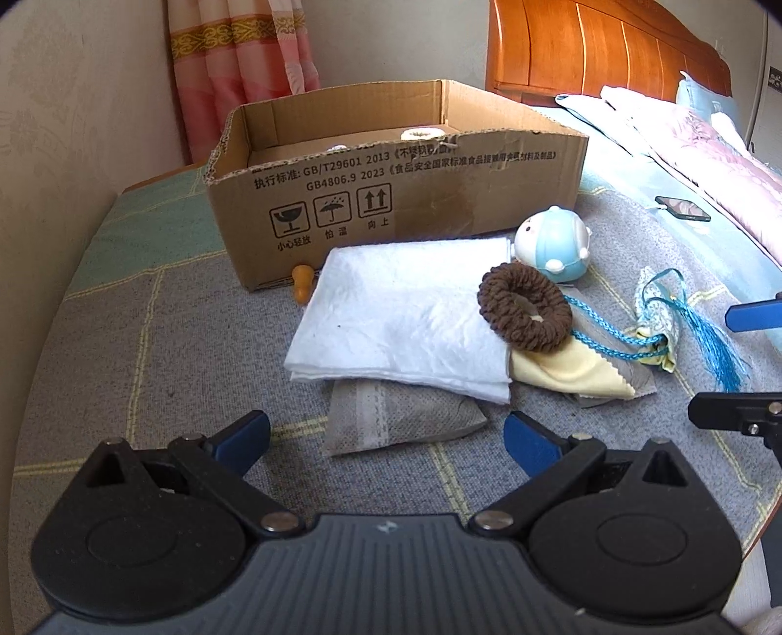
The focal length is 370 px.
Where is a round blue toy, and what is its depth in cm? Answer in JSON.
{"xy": [555, 243], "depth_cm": 18.6}
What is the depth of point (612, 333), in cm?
16.2
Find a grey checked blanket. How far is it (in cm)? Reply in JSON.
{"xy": [147, 371], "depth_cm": 17.4}
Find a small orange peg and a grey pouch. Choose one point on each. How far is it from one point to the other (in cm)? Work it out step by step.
Small orange peg: pixel (303, 284), depth ≈ 20.1 cm
Grey pouch: pixel (396, 420), depth ≈ 13.9 cm
Gap across the image ≈ 7.9 cm
Depth gap = 20.1 − 13.9 = 6.2 cm
Distance = √(gap across the image² + depth gap²) = √(7.9² + 6.2²) = 10.0 cm
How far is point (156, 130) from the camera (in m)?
0.487
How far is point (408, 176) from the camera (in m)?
0.189
